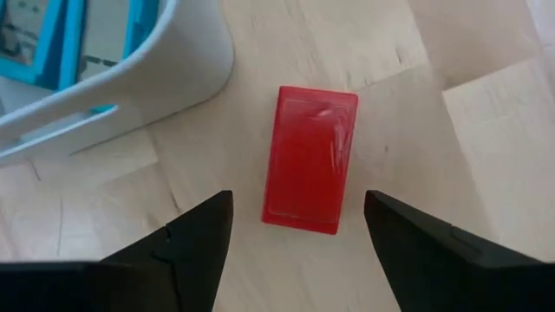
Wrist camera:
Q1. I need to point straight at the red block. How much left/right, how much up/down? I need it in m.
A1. right 0.003 / up 0.014

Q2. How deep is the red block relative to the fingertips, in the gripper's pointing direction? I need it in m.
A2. 0.011

